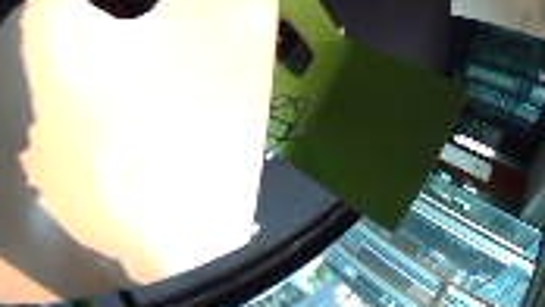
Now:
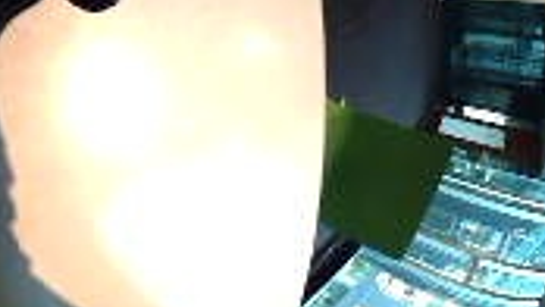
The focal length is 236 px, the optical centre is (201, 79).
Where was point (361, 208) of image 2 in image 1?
[356, 153]
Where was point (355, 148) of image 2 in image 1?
[354, 84]
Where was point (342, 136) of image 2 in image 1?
[339, 67]
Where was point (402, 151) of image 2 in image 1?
[409, 92]
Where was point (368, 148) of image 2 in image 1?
[369, 85]
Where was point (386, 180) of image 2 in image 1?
[389, 122]
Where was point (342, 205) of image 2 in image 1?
[333, 148]
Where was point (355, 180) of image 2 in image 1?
[351, 119]
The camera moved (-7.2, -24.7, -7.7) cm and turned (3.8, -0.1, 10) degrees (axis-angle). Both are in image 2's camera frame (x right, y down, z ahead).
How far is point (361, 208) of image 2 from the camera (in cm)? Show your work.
In image 1: (356, 153)
Lens distortion: too large to triangulate
Depth ≈ 58.4 cm
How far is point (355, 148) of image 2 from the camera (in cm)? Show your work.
In image 1: (354, 84)
Lens distortion: too large to triangulate
Depth ≈ 66.7 cm
